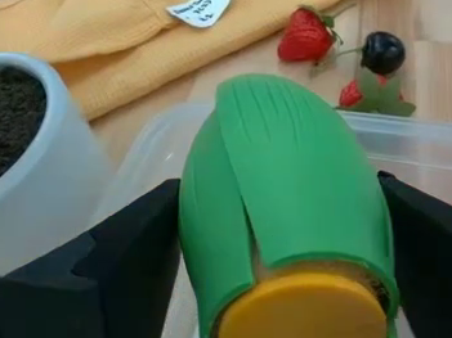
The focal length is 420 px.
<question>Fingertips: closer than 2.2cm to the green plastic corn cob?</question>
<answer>No</answer>
